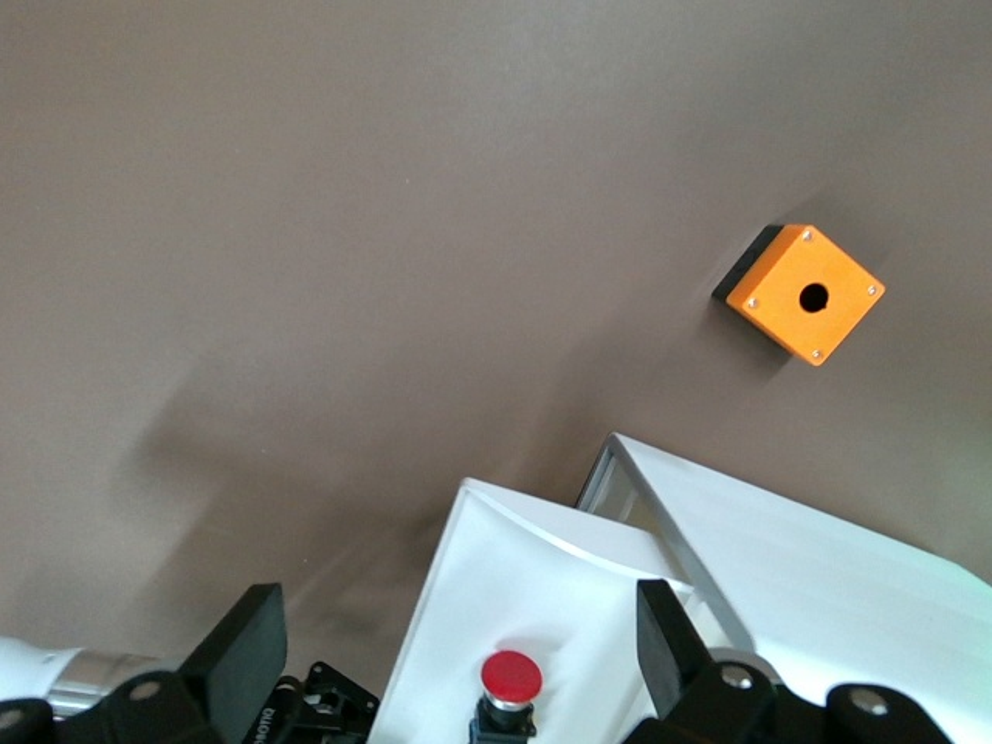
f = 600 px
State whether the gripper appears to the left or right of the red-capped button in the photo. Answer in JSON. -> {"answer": "left"}
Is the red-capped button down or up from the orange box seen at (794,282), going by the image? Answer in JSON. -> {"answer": "down"}
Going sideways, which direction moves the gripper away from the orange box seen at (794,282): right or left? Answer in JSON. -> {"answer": "left"}
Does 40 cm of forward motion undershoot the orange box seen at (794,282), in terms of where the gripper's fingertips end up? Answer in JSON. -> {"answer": false}
